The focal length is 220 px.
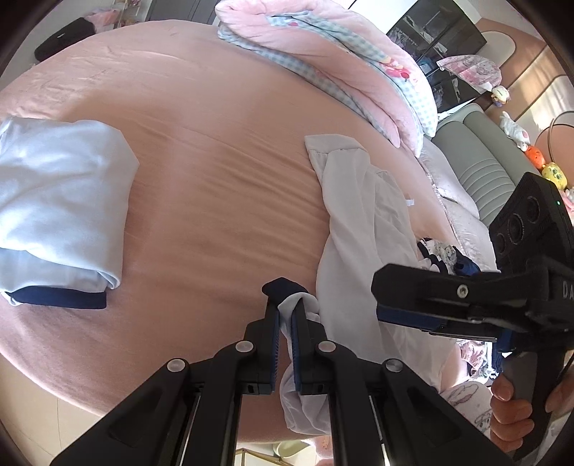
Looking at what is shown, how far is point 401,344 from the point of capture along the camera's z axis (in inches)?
8.01

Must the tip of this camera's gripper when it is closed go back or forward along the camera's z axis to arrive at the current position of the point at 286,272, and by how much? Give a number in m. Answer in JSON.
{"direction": "forward", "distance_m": 0.076}

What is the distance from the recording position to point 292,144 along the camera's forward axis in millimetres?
329

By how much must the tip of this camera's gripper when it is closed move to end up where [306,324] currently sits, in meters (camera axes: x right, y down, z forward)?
(0.010, 0.000, -0.039)

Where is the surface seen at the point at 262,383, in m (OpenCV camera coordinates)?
(-0.007, 0.047, 0.065)

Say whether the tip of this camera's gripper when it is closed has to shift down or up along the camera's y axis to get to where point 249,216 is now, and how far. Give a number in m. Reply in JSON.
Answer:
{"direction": "up", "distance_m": 0.064}

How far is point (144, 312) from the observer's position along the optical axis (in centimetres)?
12.9

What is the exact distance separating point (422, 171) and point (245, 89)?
77.7 cm

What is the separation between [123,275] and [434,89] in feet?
8.539

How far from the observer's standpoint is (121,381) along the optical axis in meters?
0.097

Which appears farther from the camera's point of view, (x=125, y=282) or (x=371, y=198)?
(x=371, y=198)

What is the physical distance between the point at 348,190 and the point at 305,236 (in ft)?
0.347

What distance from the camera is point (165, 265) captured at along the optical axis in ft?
0.504

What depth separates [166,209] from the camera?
0.176 m

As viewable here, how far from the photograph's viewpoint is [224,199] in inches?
8.37

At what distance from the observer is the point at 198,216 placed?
189 mm

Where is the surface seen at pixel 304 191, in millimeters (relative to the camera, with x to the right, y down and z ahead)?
(27, -70, 281)

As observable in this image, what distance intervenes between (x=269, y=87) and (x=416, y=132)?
1.819 feet

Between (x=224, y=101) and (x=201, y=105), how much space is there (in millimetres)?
48

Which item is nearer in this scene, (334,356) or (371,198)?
(334,356)

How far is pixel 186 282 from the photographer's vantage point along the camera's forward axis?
0.156 m

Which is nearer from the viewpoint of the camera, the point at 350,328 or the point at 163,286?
the point at 163,286

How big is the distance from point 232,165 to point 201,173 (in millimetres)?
43

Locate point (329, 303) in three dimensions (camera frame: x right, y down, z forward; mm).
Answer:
(41, 53, 194)

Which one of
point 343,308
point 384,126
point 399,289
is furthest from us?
point 384,126

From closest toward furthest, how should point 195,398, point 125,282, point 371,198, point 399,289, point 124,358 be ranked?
point 195,398, point 399,289, point 124,358, point 125,282, point 371,198

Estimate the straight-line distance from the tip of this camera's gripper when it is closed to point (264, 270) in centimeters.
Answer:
6.8
